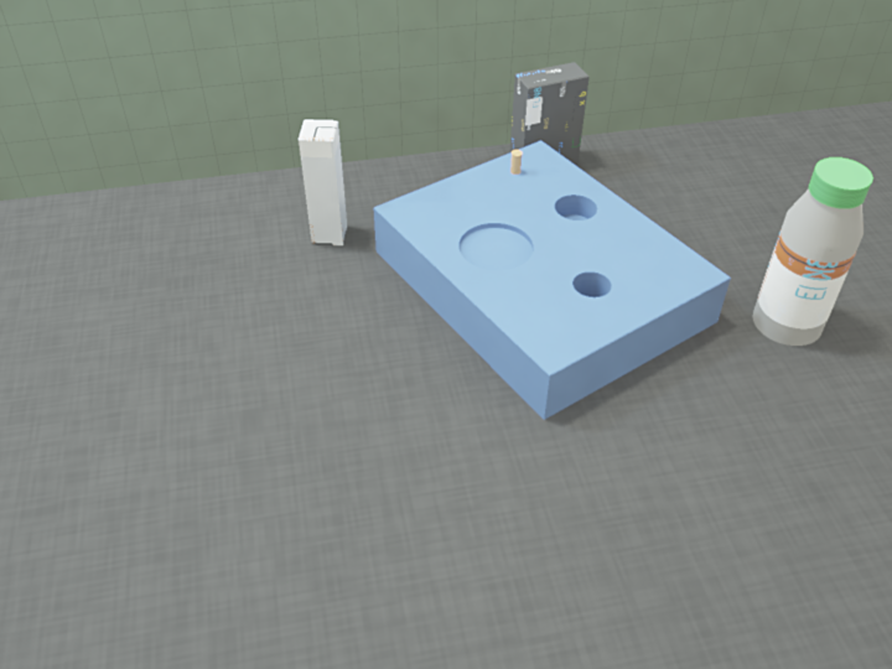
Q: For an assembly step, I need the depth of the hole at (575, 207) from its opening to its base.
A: roughly 0.017 meters
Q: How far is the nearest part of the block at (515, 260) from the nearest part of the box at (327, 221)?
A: roughly 0.024 meters
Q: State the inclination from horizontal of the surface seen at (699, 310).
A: roughly 90°
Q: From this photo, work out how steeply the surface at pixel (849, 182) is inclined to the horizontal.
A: roughly 1°
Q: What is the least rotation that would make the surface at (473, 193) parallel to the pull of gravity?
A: roughly 90°
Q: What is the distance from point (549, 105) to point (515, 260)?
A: roughly 0.148 meters
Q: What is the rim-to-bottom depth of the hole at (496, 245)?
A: roughly 0.004 meters
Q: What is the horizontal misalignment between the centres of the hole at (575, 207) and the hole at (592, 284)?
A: roughly 0.076 meters
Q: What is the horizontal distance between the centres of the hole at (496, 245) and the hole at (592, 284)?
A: roughly 0.067 meters
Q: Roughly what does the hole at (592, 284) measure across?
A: roughly 0.024 meters
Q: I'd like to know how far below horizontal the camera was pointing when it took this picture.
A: roughly 45°
